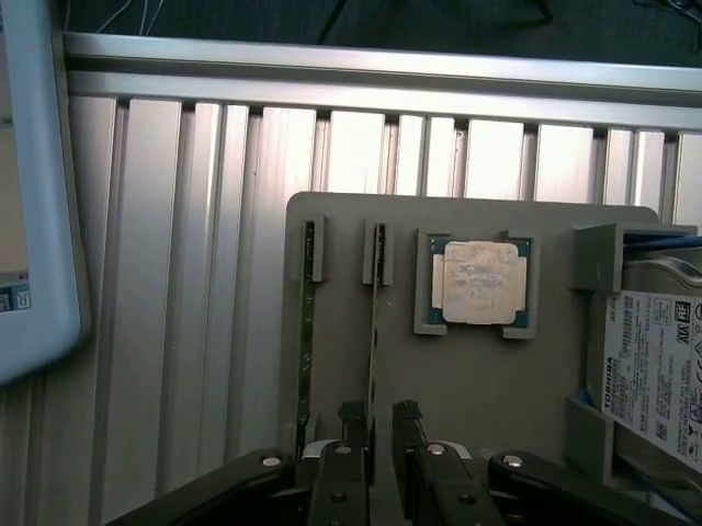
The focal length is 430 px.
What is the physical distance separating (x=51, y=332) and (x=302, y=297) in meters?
0.129

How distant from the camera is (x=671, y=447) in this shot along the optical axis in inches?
6.50

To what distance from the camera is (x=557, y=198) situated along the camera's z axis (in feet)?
0.801

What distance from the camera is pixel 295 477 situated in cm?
10.0

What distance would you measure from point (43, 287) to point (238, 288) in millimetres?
97

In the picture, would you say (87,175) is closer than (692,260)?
No

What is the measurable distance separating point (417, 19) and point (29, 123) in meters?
1.055

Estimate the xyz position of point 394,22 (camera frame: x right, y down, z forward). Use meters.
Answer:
(0.110, -0.611, 1.062)

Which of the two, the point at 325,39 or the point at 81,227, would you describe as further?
the point at 325,39

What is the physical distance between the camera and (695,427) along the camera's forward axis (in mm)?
154

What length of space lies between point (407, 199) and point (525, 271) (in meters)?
0.074

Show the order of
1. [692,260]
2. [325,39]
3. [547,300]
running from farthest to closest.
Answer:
[325,39] > [547,300] > [692,260]

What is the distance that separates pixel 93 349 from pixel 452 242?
0.702 ft

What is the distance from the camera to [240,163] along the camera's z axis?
251 millimetres

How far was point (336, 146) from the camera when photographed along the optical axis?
0.819ft

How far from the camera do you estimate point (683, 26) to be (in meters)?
1.053

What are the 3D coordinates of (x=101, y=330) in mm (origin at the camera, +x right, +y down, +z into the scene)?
(-145, 36, 251)

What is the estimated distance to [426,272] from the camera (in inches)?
9.10

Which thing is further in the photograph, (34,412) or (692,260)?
(34,412)

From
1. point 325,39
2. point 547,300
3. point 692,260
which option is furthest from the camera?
point 325,39

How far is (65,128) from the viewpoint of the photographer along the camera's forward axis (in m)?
0.231

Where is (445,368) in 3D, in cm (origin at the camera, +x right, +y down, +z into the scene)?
(5.3, 5.6, 23.9)

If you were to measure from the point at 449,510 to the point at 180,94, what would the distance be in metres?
0.256
